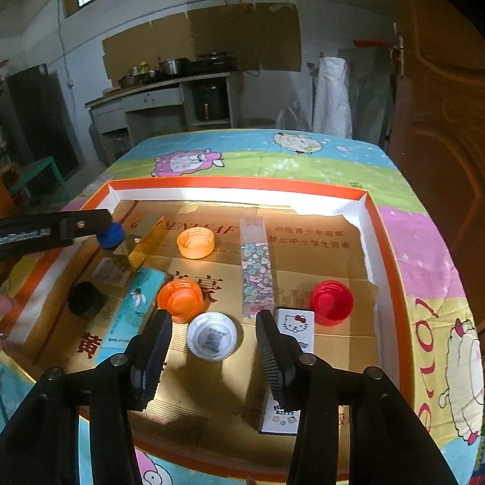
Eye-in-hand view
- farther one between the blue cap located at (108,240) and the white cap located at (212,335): The blue cap.
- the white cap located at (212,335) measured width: 3.1 centimetres.
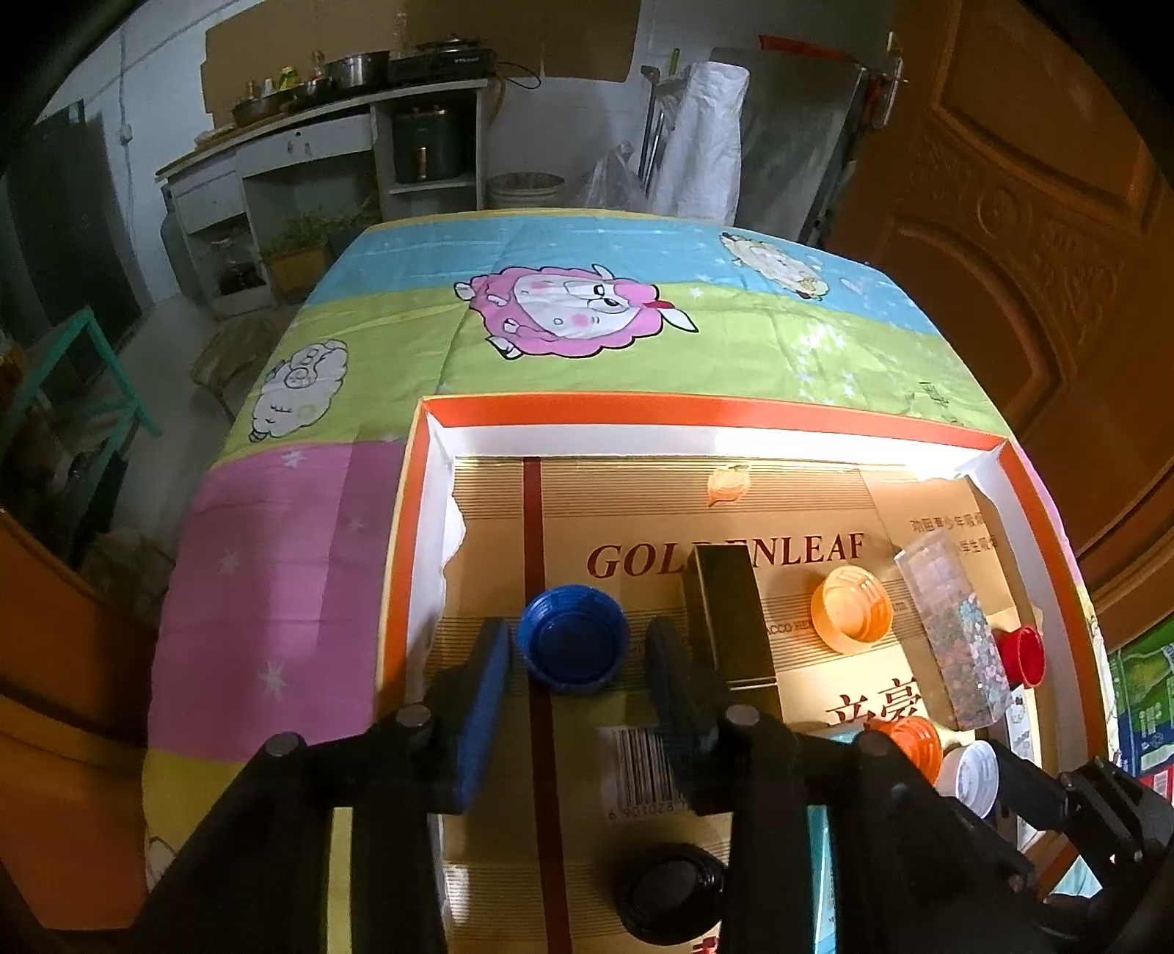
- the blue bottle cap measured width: 3.0 centimetres.
